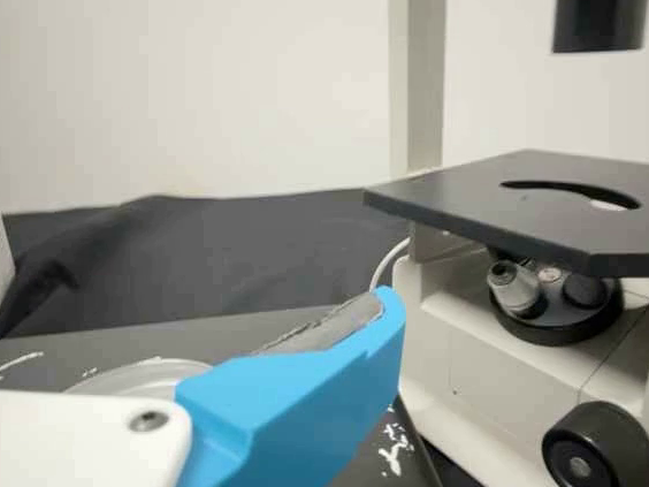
The difference in camera distance, pixel (354, 37) minus pixel (638, 442), is 0.661 m.
The difference in camera distance, pixel (65, 7) minus pixel (466, 336), is 0.552 m.
The difference in camera distance, pixel (336, 152) minus pixel (437, 59), is 0.568 m.
The distance between the lens and pixel (573, 112) is 0.913 m.
The real-world distance between pixel (638, 442) and pixel (336, 152) is approximately 0.784 m.
The distance from pixel (354, 37) to pixel (466, 336) is 0.714 m.
Going straight from pixel (437, 59) to pixel (65, 7) covers 0.763 m.
